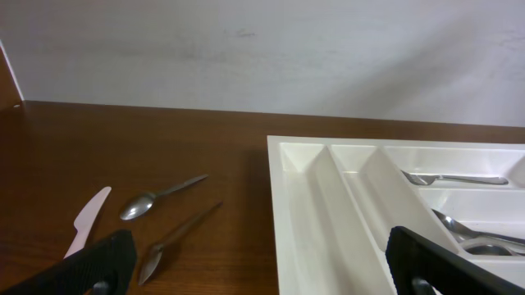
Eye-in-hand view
Given the gripper's current pointing direction, how far ahead of the fingertips is the tray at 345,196?
Answer: Along the gripper's pointing direction, the tray lies ahead of the fingertips by 19.7 centimetres.
Tell me whether the white plastic knife sits left of the fingers. Answer yes or no.
Answer: yes
How far must I translate sideways so my jaws align with the metal spoon at 139,205?
Answer: In the left-right direction, the metal spoon at 139,205 is displaced from the claw by 15.2 centimetres to the left.
Left or right of the claw is the tray?
Answer: For alignment with the tray, the direction of travel is right.
